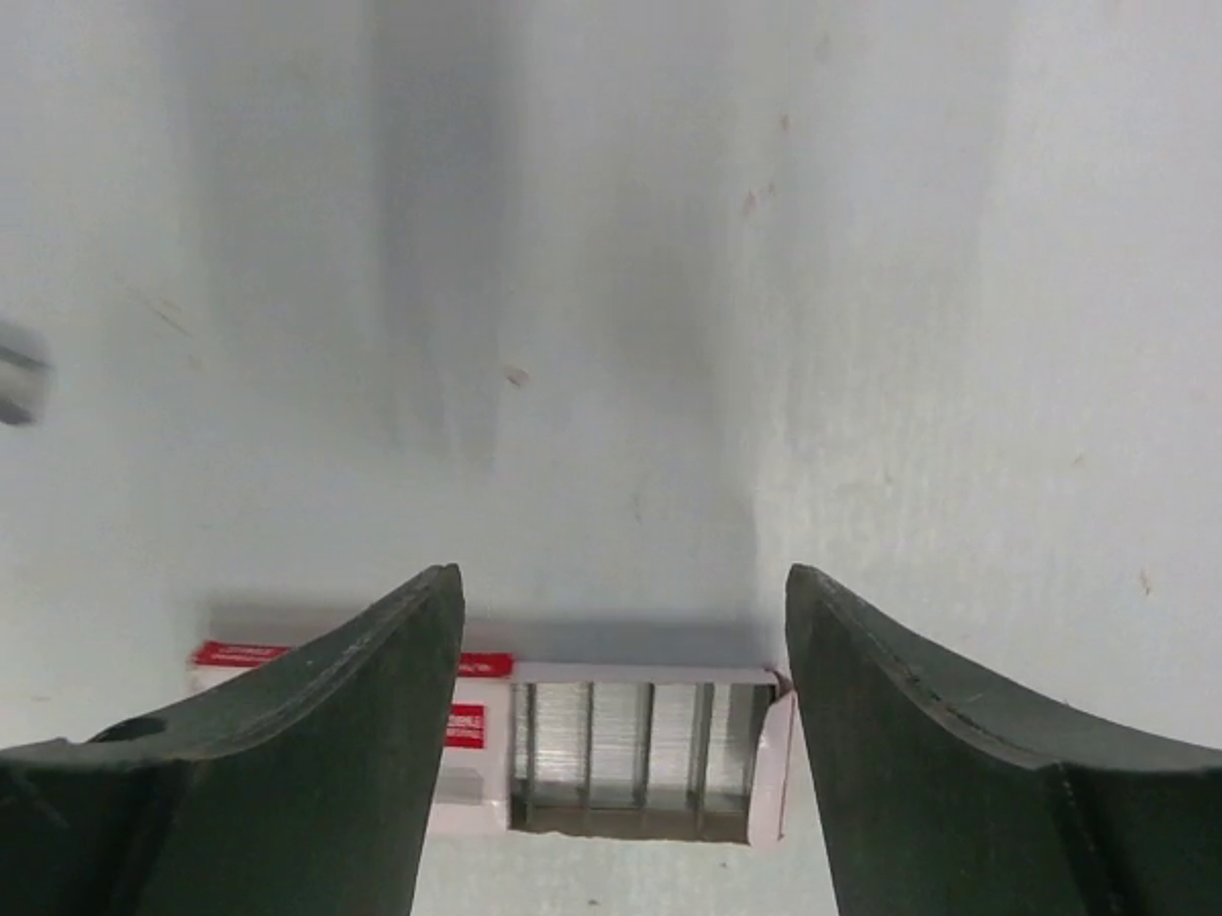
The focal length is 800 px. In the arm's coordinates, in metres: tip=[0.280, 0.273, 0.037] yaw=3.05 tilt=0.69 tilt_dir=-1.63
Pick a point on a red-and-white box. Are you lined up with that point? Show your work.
Red-and-white box: pixel (470, 800)
Spot straight below the gripper: (624, 558)
Error right in the picture ≈ -0.032 m
Error up in the picture ≈ -0.051 m
Picture right, in the arm's axes = (cos(yaw), sin(yaw)) = (cos(3.05), sin(3.05)) = (-0.996, 0.091)
Picture up, in the arm's axes = (-sin(yaw), cos(yaw)) = (-0.091, -0.996)
Move = error right × picture right + error up × picture up = -0.032 × (-0.996, 0.091) + (-0.051) × (-0.091, -0.996) = (0.037, 0.048) m
Target = tip + move = (0.280, 0.273) + (0.037, 0.048) = (0.317, 0.321) m
Distance to move = √(0.037² + 0.048²) = 0.061 m
Lined up (within 0.02 m)? 0.061 ≥ 0.02, so no
